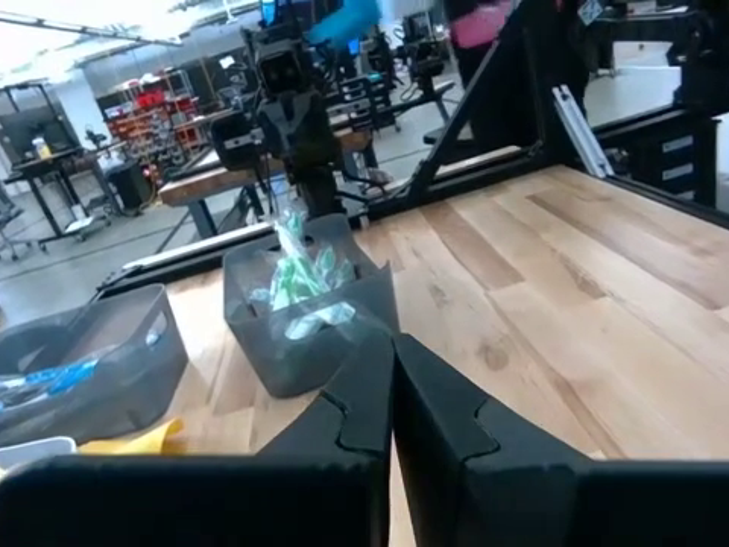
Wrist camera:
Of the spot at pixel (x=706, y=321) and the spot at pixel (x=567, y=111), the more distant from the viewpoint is the spot at pixel (x=567, y=111).
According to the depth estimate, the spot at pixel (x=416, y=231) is 23 in from the camera.
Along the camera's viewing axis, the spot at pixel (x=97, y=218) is 173 in out.
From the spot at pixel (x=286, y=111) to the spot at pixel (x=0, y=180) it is 190 in.
